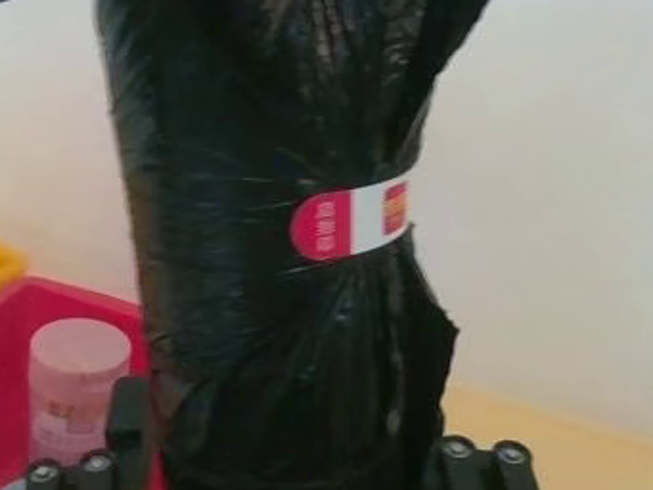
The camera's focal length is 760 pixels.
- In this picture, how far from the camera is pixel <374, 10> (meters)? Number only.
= 0.111
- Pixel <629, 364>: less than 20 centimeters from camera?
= no
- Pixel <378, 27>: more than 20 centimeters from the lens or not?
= no
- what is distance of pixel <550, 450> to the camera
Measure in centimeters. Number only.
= 41.9
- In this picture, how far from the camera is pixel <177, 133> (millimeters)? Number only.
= 110
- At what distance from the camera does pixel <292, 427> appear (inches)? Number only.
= 4.7
